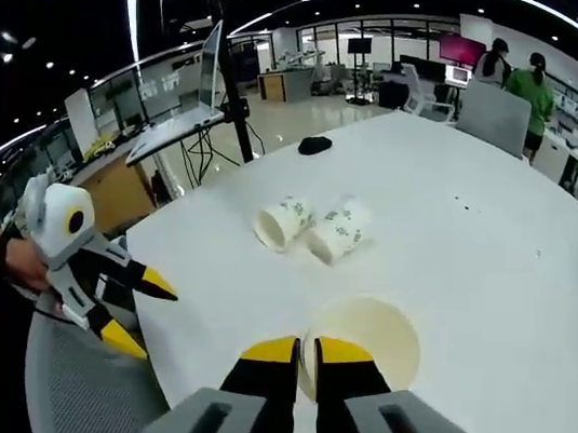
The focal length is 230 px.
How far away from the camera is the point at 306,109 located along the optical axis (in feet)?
12.148

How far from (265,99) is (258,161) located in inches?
195.47

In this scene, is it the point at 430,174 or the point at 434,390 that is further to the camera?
the point at 430,174

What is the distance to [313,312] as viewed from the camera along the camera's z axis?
264 millimetres

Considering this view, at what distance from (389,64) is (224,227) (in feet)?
15.699

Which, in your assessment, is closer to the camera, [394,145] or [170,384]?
[170,384]

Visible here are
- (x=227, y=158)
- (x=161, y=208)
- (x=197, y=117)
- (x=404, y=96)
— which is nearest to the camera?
(x=161, y=208)

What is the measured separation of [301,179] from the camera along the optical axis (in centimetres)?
50.4

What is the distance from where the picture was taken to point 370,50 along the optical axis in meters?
2.878

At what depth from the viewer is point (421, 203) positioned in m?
0.394

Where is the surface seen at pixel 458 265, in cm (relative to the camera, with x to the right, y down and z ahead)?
(26.1, 7.4, 27.4)

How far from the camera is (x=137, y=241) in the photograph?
1.388 feet

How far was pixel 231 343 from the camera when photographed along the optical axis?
0.243 meters

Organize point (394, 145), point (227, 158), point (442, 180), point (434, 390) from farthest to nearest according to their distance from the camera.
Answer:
1. point (227, 158)
2. point (394, 145)
3. point (442, 180)
4. point (434, 390)

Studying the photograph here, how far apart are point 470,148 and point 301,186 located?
2.096 feet

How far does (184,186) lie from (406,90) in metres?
3.410

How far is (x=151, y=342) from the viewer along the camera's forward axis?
0.244 m

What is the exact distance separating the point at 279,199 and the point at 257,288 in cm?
20.7

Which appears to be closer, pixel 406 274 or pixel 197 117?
pixel 406 274

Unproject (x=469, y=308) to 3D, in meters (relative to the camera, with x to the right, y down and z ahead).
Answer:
(0.243, 0.124, 0.217)

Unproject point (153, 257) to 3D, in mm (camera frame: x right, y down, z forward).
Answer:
(-262, 76, 378)

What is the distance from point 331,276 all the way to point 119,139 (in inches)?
81.77

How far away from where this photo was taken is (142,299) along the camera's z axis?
30.4 cm
